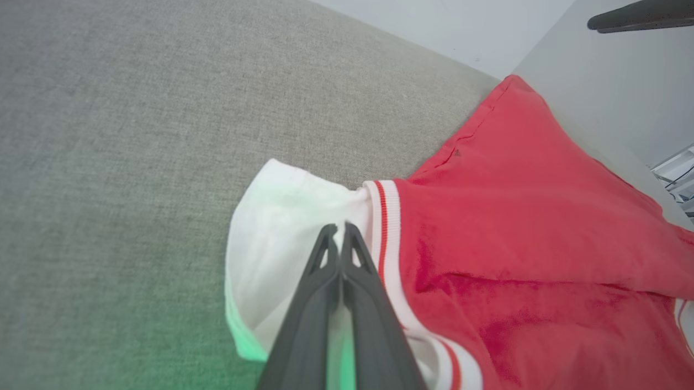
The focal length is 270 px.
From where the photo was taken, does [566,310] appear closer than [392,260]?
No

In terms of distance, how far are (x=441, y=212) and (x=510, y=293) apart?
0.194 feet

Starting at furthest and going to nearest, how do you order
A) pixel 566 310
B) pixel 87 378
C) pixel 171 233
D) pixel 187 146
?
pixel 566 310 > pixel 187 146 > pixel 171 233 > pixel 87 378

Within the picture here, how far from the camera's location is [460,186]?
0.165 meters

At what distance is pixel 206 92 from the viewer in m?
0.145

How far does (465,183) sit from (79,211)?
0.188 metres

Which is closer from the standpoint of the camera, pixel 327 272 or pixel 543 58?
pixel 327 272

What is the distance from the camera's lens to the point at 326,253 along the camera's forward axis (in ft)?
0.276

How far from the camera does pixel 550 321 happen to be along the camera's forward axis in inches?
5.49

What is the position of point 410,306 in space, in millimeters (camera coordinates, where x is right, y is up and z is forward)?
(26, -46, 111)

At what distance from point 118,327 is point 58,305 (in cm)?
2.0

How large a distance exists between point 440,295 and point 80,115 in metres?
0.177

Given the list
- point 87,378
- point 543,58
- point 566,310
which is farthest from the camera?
point 543,58

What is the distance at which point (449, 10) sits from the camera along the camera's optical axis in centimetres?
50.0

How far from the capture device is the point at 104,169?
10.6cm

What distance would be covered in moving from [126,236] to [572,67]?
942 millimetres

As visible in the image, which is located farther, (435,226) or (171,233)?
(435,226)

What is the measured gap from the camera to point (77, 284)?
3.36 inches

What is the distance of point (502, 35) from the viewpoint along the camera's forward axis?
21.40 inches

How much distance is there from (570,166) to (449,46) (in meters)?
0.419

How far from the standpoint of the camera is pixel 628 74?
671mm

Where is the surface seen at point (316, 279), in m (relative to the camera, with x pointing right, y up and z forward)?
(-0.008, -0.023, 0.073)

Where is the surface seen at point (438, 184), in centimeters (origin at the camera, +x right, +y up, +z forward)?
(5.4, 0.6, 16.0)
